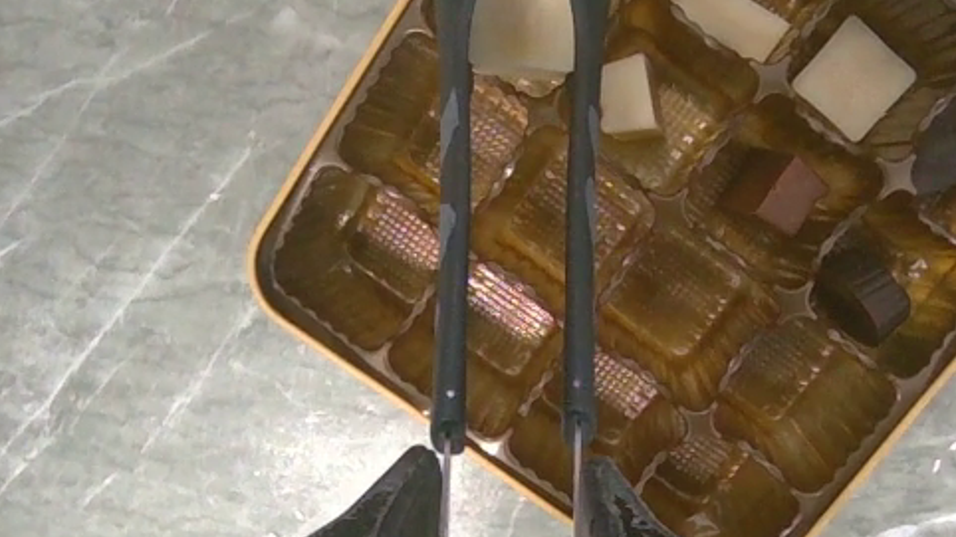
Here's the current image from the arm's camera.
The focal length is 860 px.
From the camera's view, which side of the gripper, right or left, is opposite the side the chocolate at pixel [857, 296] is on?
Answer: left
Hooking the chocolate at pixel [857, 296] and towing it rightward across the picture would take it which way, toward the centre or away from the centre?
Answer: away from the centre
